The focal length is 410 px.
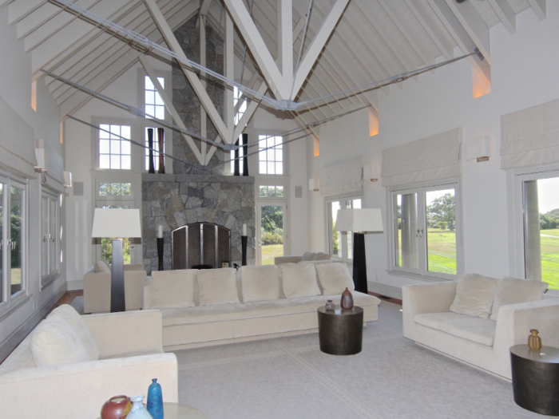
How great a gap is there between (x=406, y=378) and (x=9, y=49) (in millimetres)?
5545

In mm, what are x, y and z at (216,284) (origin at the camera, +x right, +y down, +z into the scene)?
(-755, 893, 4891)

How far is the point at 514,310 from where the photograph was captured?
3305 millimetres

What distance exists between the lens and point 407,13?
5.81 meters

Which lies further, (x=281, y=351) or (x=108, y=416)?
(x=281, y=351)

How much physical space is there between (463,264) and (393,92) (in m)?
3.28

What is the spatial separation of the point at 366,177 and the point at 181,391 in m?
5.56

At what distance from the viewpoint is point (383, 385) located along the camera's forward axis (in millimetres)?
3391

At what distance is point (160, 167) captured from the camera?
9336 millimetres

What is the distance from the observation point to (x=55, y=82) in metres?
7.11

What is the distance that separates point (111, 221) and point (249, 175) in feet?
20.8

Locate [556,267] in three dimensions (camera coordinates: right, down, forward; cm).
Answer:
(313, 66, 466)

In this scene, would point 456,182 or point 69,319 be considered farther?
point 456,182

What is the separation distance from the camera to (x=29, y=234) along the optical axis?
579 cm

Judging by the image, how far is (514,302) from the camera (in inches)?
151

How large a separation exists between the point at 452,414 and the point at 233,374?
1818mm

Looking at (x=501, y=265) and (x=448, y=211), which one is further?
(x=448, y=211)

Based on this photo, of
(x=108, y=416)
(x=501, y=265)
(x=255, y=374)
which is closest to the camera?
(x=108, y=416)

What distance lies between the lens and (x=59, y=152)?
27.2 ft

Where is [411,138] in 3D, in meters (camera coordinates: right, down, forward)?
(2.22, -1.19, 6.89)

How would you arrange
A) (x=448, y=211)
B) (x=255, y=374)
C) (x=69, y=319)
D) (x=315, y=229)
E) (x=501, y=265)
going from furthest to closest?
1. (x=315, y=229)
2. (x=448, y=211)
3. (x=501, y=265)
4. (x=255, y=374)
5. (x=69, y=319)

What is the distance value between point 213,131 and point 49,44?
4530mm

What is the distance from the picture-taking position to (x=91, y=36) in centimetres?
618
